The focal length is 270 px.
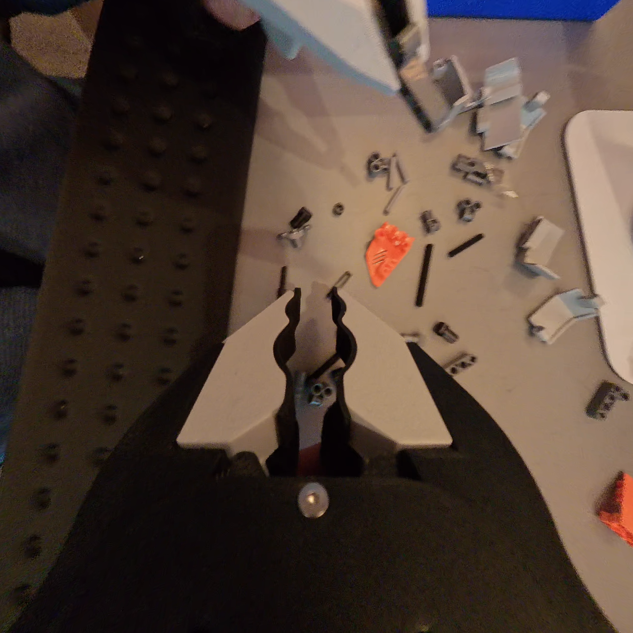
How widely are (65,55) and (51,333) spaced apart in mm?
1394

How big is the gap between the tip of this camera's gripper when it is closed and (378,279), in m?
0.055

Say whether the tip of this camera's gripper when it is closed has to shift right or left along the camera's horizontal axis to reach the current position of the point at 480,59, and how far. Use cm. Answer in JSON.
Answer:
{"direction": "right", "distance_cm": 13.4}

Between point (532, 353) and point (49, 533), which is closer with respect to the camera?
point (49, 533)

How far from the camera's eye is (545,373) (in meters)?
0.197

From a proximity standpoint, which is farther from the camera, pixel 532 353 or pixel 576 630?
pixel 532 353

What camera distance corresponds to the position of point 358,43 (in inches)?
3.55

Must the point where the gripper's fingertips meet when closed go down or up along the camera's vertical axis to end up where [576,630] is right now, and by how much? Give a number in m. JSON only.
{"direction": "down", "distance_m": 0.059}

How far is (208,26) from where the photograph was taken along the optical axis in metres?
0.125

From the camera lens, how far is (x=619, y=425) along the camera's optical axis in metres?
0.200

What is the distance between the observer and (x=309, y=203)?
0.615 ft

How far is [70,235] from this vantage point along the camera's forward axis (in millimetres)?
145

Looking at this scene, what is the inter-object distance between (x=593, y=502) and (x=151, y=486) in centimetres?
28.7

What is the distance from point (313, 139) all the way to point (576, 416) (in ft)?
0.921

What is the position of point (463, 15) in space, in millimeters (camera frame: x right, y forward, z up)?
(121, 218, 247)

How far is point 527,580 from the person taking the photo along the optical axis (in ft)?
0.133

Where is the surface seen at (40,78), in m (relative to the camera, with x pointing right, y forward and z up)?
(-0.188, 0.181, 0.162)

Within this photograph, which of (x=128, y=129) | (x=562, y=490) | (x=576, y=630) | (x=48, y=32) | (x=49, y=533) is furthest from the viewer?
(x=48, y=32)

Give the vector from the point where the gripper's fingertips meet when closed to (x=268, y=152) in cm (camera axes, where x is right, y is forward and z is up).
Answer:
(-3.4, 3.4, 10.0)

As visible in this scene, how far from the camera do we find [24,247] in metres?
0.151

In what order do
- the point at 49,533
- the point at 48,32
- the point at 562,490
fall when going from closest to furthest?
the point at 49,533 → the point at 562,490 → the point at 48,32

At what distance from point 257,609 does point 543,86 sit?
1.182 feet

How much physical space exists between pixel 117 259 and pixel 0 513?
13.6 cm

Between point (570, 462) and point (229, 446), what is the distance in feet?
0.828

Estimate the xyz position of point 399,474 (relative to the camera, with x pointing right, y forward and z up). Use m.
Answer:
(0.020, 0.063, -0.037)

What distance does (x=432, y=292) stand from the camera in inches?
7.58

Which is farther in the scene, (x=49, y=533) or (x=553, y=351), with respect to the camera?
(x=553, y=351)
